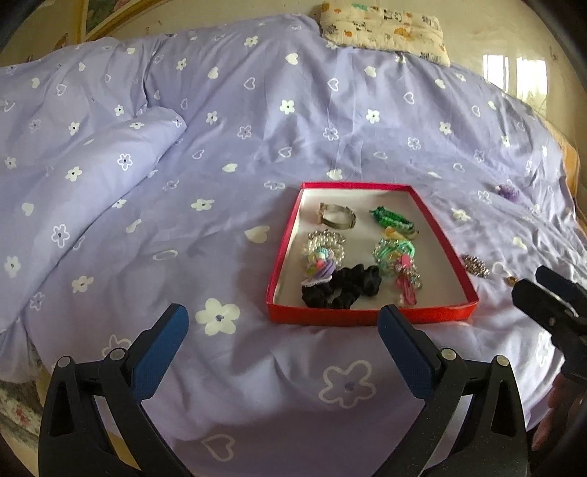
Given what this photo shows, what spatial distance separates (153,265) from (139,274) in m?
0.023

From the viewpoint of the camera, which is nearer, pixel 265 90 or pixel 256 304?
pixel 256 304

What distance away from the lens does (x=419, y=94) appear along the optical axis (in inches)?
18.86

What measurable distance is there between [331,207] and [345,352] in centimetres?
24.8

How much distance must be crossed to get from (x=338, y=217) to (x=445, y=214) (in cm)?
20.7

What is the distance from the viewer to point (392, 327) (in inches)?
3.56

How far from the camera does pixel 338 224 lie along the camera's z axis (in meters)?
0.317

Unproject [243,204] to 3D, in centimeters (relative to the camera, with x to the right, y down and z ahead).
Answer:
(-6.9, -6.5, 38.7)

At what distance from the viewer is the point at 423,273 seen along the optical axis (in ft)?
0.749

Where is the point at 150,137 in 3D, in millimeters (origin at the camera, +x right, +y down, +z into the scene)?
(-361, -284, 496)

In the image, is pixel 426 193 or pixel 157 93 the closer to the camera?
pixel 426 193

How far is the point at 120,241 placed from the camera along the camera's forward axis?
12.29 inches

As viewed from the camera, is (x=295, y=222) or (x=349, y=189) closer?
(x=295, y=222)

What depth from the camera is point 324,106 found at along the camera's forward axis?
526 millimetres

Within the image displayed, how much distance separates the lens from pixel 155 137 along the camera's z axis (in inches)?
20.13

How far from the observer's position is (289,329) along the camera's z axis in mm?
188

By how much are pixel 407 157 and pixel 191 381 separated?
61.0 centimetres

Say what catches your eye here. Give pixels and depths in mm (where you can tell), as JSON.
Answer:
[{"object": "folded lilac duvet", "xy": [91, 176]}, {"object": "black scrunchie", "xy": [341, 289], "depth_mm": 215}, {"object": "silver watch", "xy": [337, 216], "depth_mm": 349}, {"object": "red tray", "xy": [370, 315], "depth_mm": 173}]
